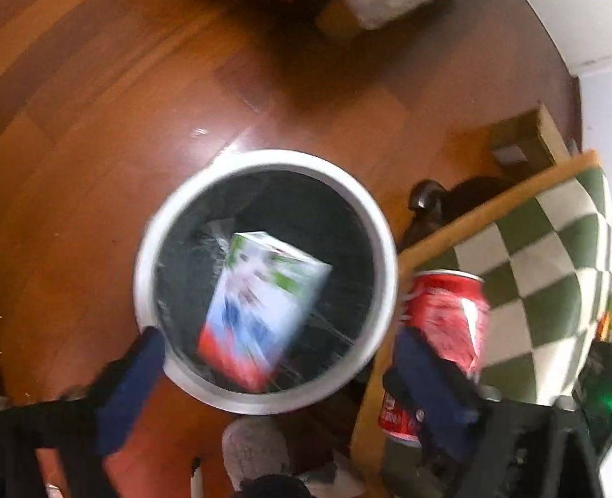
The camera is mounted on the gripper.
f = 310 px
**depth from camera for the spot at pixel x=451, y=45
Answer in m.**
0.736 m

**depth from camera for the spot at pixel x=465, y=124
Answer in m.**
0.748 m

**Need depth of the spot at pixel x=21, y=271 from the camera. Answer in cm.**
35.1 cm

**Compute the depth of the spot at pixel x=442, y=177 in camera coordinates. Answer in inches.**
27.7 in

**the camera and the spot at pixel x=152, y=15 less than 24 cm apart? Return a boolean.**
false

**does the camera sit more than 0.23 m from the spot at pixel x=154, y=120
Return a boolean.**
true

